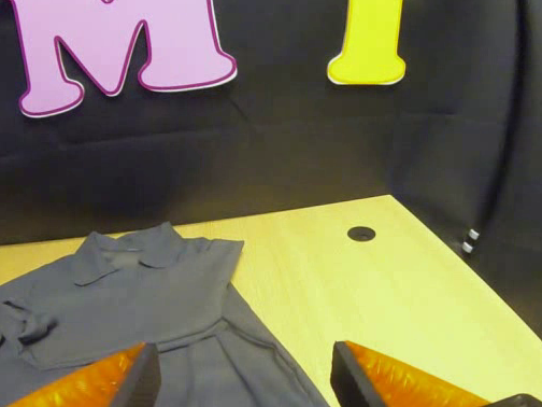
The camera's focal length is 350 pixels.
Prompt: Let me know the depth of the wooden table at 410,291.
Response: 49.9 cm

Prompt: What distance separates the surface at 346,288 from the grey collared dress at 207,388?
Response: 27.9 cm

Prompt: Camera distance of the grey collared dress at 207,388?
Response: 35.2 cm

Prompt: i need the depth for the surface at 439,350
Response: 37.8 cm

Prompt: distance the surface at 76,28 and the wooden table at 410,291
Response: 69.1 cm

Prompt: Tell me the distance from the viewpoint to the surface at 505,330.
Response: 38.4 cm

